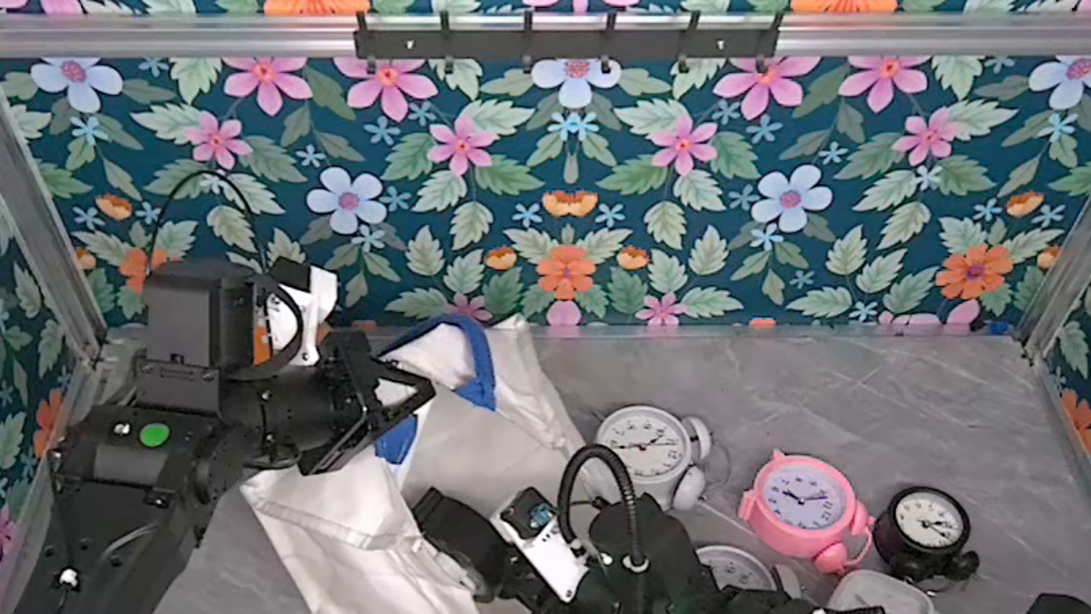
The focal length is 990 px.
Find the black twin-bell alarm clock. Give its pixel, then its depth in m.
(916, 534), 1.007 m
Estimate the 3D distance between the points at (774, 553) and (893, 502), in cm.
13.2
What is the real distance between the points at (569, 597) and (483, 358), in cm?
20.5
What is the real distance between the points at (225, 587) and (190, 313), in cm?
52.0
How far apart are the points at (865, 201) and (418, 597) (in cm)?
70.0
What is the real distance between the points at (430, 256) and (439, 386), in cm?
48.1
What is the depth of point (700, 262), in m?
1.19
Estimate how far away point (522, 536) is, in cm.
79.0
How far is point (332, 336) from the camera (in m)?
0.66
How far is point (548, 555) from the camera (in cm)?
78.8
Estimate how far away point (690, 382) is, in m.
1.20
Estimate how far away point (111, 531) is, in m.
0.50
